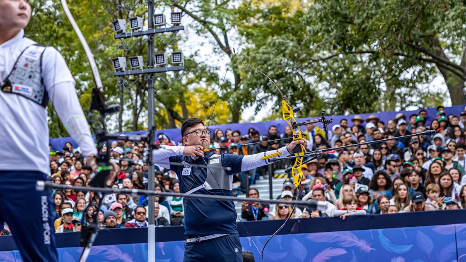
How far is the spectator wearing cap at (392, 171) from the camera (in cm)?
1083.6
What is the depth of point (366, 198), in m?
9.23
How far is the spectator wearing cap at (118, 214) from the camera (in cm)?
977.3
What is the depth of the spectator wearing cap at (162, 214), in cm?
999.2
